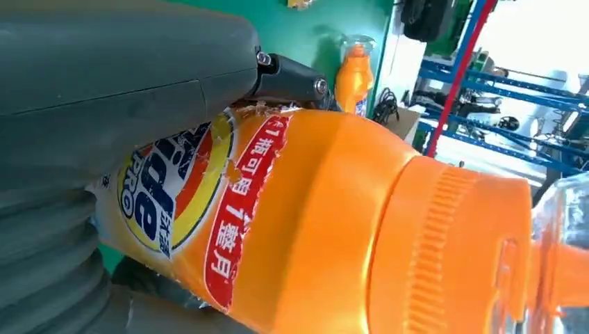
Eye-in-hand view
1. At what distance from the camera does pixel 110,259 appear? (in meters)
Relative to the camera, pixel 110,259 sits at a depth of 0.301 m.
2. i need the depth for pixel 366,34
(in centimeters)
Along the camera's viewing axis, pixel 366,34 is 65.9 cm out.
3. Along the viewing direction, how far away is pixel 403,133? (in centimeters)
Pixel 403,133 has a depth from the camera of 92.7 cm.
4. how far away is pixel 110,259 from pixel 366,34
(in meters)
The distance from pixel 366,34 to pixel 110,259 is 0.631 m.
